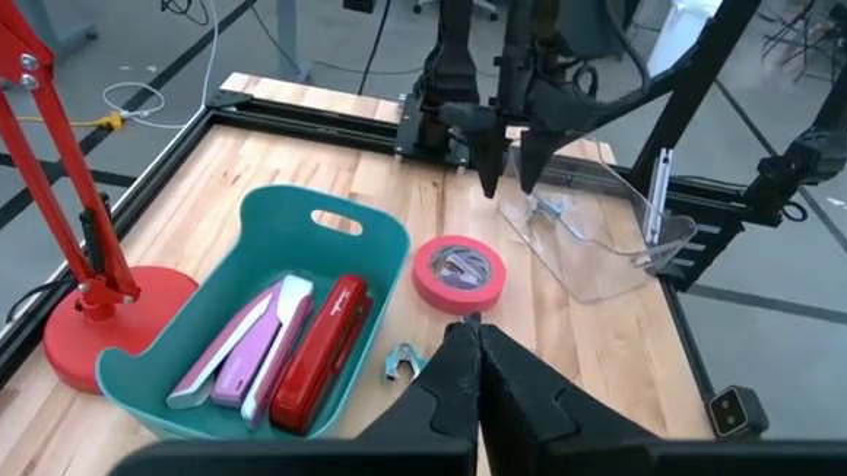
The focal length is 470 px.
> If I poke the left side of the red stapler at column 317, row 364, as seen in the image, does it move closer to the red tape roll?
yes
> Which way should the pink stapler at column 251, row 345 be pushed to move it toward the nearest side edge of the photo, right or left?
left
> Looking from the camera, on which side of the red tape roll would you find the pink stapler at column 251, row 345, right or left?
left
